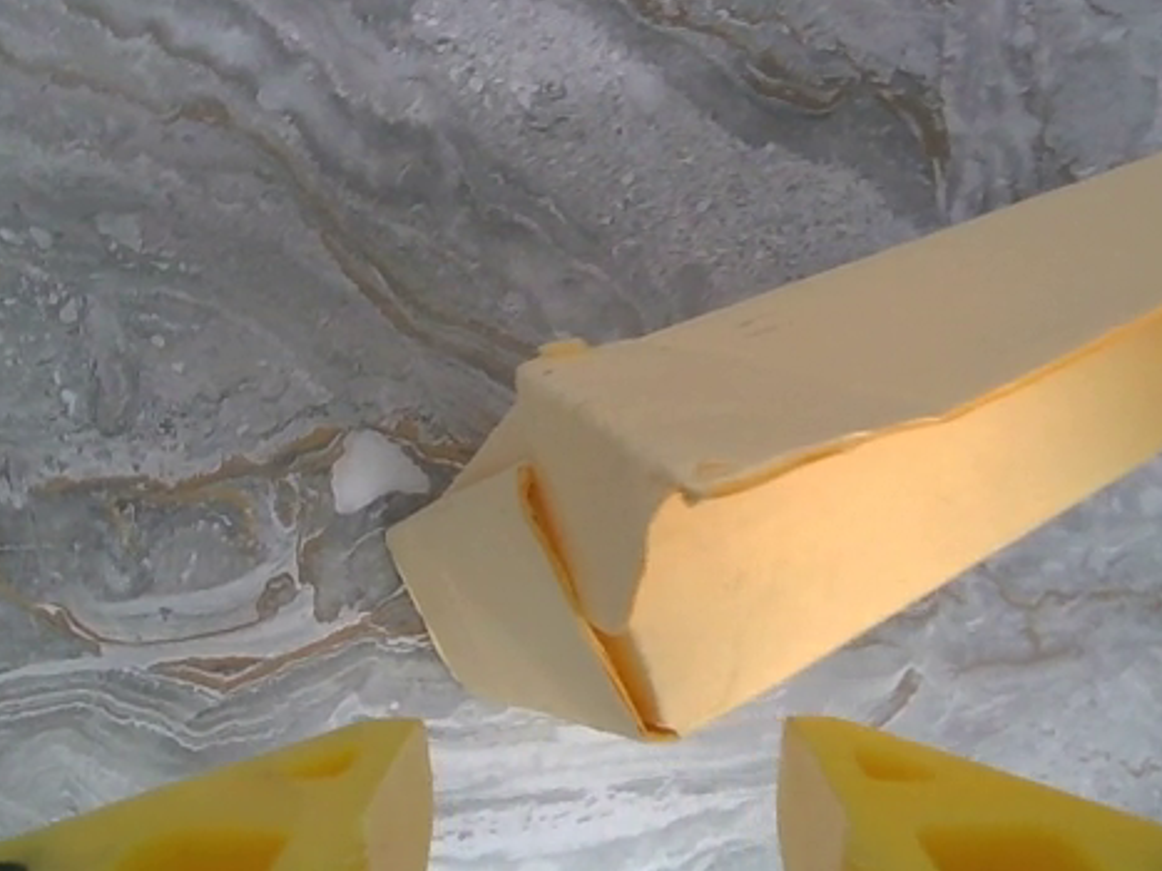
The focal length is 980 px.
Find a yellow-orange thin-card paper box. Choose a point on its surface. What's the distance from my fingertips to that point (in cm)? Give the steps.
Where the fingertips would meet: pixel (603, 772), depth ≈ 9.3 cm
Yellow-orange thin-card paper box: pixel (929, 359), depth ≈ 12.8 cm
Forward = object depth − fingertip depth = 12.8 − 9.3 = 3.5 cm
Right of the fingertips ≈ 4.3 cm
Down from the fingertips ≈ -4.1 cm
Straight-line distance = √(forward² + right² + down²) = √(3.5² + 4.3² + (-4.1)²) = 6.9 cm
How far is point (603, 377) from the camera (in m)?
0.126
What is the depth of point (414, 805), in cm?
8.8
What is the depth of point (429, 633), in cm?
21.6
